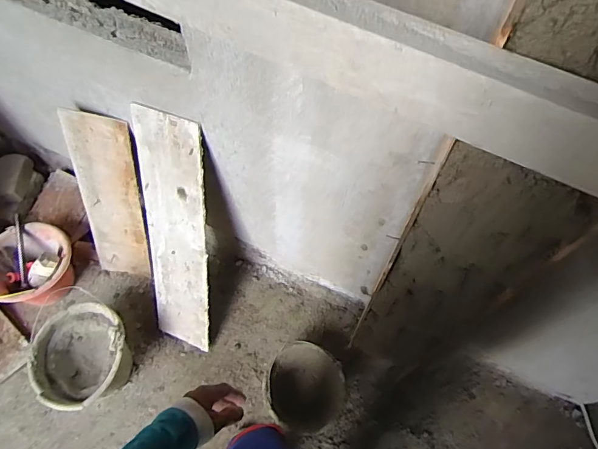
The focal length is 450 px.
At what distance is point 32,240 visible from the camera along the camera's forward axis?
1.433m

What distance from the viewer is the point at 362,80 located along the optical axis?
1.349 ft

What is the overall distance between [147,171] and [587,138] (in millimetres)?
985

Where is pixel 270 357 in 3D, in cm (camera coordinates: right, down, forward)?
(-9.6, 45.0, 151.3)

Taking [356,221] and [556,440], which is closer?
[356,221]

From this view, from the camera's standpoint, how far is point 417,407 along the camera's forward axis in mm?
1461

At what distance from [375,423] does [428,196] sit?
110.0 cm

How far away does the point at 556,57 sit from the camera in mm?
353

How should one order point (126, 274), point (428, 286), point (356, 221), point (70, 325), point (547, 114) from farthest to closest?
point (126, 274), point (70, 325), point (356, 221), point (428, 286), point (547, 114)

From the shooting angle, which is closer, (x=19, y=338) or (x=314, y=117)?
(x=314, y=117)

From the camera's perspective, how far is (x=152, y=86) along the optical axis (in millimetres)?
960

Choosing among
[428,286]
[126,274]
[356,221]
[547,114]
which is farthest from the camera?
[126,274]

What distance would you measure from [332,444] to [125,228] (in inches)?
37.22

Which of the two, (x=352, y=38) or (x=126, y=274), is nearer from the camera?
(x=352, y=38)

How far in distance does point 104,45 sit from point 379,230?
2.320 feet

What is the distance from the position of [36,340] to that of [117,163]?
0.587 meters

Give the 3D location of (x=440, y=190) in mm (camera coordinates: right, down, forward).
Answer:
(175, -42, 551)

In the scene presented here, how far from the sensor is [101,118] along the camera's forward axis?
3.674 ft

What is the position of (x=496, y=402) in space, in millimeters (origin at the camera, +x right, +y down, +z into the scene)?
(649, 584, 1464)

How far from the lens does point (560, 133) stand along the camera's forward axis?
0.353 m

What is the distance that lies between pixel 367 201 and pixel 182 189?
465 millimetres

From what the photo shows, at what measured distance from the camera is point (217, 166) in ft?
3.701

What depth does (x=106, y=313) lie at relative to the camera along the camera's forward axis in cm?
136.0
